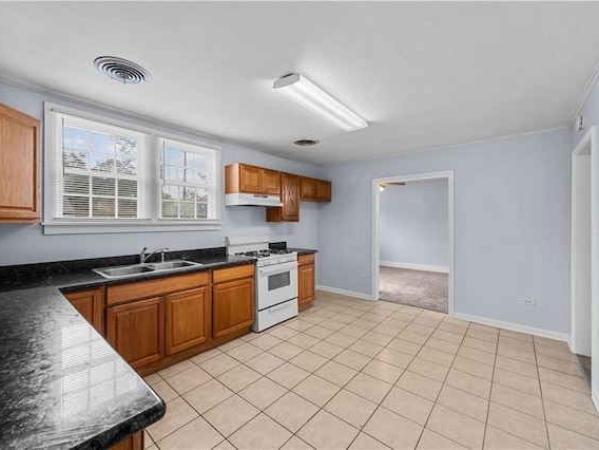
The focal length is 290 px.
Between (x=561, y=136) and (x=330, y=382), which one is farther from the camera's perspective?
(x=561, y=136)

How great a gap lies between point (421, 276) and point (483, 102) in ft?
17.1

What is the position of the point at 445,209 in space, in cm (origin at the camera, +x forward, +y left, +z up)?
(773, -382, 40)

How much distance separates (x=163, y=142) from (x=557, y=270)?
4.89 meters

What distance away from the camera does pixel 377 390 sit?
7.85ft

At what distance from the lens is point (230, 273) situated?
3.25m

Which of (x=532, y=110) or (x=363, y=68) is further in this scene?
(x=532, y=110)

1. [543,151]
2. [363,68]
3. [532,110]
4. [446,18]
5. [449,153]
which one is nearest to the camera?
[446,18]

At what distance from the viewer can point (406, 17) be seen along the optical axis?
1.61 m

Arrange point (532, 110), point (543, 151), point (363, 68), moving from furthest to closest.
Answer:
point (543, 151), point (532, 110), point (363, 68)

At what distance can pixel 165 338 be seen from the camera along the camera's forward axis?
2618 millimetres

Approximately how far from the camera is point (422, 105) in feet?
9.28

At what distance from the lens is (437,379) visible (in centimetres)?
257

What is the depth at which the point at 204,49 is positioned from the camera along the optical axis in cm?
186

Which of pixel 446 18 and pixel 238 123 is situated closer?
pixel 446 18

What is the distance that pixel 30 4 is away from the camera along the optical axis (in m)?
1.45

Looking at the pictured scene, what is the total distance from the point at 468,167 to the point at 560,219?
1192 millimetres

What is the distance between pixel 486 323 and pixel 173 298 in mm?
3958

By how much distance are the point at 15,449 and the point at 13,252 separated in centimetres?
246

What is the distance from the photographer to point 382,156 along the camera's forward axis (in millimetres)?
4952

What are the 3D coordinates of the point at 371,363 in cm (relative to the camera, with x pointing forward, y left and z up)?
(283, -69, -135)

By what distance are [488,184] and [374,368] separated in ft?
9.52

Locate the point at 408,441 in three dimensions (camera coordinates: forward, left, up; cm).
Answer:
(186, -69, -137)
